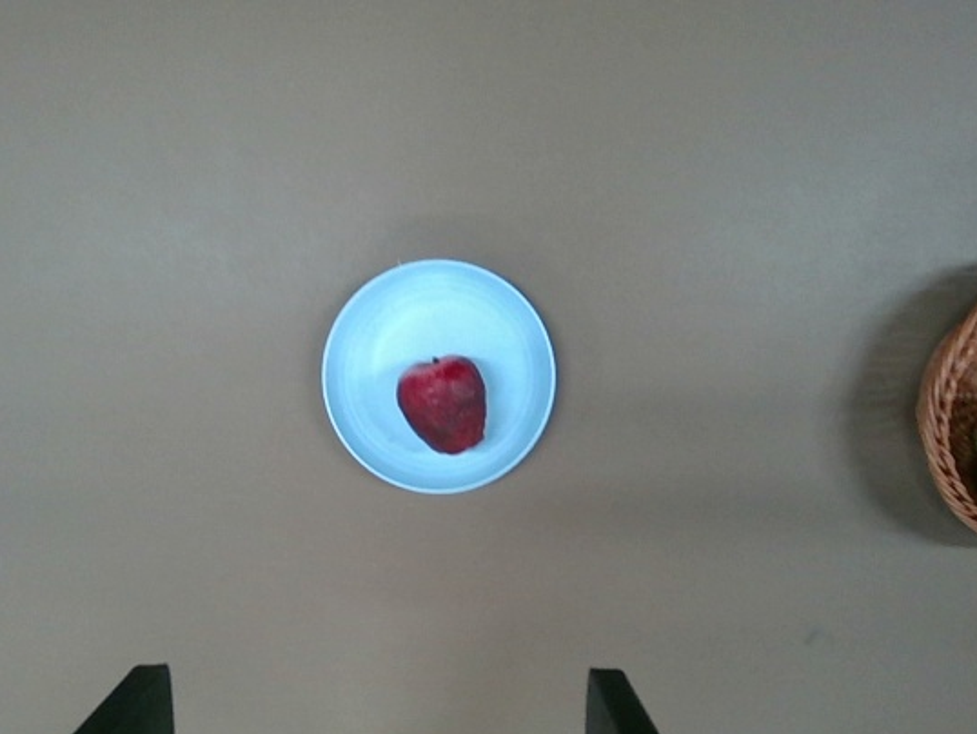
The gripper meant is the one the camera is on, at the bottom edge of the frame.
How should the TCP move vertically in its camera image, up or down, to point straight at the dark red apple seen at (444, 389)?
Up.
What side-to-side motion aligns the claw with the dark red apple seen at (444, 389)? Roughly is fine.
26 mm to the right.
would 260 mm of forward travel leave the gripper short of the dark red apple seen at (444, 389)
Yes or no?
Yes.
